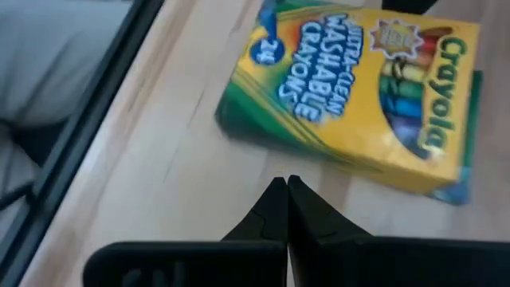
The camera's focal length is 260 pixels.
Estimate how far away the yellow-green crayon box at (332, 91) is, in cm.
9.7
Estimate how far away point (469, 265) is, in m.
0.033
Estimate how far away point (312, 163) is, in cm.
12.1
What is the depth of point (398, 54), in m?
0.100
